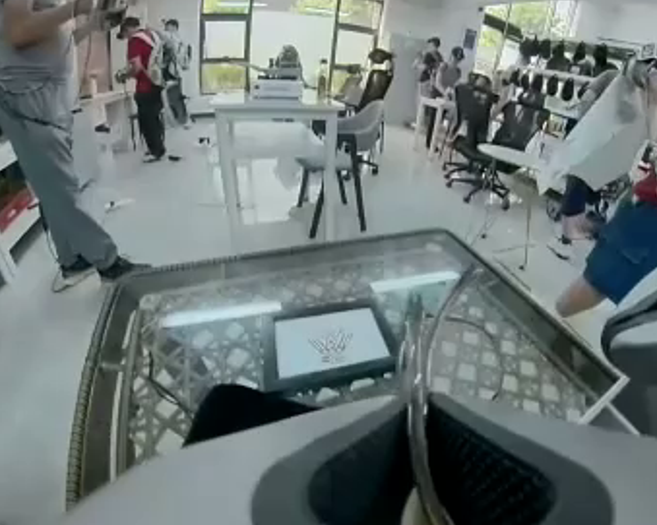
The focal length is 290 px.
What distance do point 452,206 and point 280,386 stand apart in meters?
2.421

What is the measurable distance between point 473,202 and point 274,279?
253.4cm

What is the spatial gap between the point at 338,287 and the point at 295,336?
124mm

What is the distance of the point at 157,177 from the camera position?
271.9 cm

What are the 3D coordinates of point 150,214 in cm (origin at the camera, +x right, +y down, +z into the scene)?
(-134.0, -34.1, 211.9)

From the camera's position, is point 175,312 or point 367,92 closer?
point 175,312

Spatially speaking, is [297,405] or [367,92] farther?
[367,92]

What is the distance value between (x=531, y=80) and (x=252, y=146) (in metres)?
3.152

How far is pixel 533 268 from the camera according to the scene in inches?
65.25

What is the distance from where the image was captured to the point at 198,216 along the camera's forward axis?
2101 millimetres

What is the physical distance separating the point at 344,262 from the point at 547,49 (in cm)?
373.2

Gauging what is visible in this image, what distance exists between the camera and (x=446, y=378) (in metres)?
0.317

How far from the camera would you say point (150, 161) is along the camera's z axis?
10.232 ft

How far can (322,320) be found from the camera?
37.2 centimetres

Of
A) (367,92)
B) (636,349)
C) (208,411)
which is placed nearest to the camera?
(636,349)

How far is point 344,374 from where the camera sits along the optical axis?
306 millimetres

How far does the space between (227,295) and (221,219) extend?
69.68 inches

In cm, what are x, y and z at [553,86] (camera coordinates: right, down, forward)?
(231.0, -196.1, 218.5)

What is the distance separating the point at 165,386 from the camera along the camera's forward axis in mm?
320

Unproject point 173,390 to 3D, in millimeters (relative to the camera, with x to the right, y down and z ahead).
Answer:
(-180, 142, 317)

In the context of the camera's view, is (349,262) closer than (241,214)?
Yes

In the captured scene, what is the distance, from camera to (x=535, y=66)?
92.76 inches

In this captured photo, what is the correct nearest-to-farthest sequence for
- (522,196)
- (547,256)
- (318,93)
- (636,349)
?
(636,349), (318,93), (547,256), (522,196)
